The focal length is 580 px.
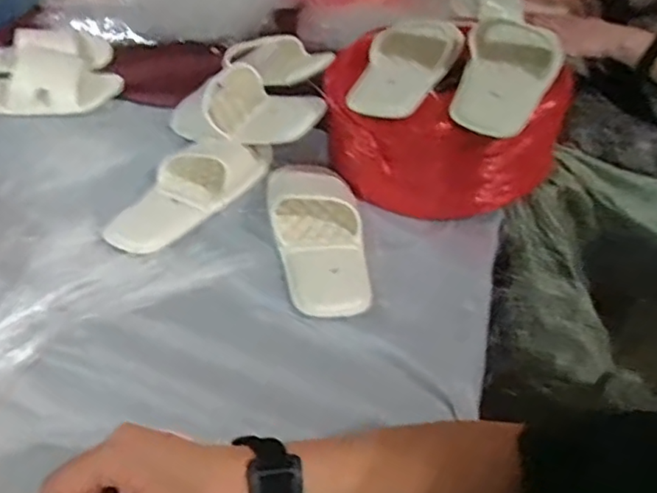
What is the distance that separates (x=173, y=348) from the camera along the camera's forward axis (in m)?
0.560

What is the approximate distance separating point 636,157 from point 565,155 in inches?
13.68

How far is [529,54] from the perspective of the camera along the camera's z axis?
742 mm

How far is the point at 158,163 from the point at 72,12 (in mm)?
565

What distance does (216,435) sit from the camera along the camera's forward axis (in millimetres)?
508

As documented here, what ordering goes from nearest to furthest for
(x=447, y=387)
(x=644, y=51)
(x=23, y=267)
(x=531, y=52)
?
(x=447, y=387), (x=23, y=267), (x=531, y=52), (x=644, y=51)

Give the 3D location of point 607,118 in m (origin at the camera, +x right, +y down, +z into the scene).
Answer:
(0.499, -0.229, 1.051)

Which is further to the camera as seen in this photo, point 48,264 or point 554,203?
point 554,203

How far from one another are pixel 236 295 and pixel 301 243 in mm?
95

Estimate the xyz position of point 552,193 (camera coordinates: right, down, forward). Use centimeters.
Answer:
(29.9, -7.1, 78.6)

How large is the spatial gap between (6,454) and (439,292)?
0.415 m

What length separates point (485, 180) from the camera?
26.55 inches

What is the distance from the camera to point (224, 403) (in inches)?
20.70

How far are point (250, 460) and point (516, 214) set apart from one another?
1.609ft

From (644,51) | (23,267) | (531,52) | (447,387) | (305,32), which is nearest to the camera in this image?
(447,387)

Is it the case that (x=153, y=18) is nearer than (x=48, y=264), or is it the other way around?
(x=48, y=264)

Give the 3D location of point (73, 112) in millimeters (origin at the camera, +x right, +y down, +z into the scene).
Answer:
(-376, -197, 855)

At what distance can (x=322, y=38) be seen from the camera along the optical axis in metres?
1.038

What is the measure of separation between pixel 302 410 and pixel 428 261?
22.2 centimetres

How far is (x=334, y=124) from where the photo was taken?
0.716 meters

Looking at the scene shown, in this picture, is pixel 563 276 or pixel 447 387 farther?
pixel 563 276

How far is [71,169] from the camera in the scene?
71.1 centimetres

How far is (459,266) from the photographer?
25.14 inches
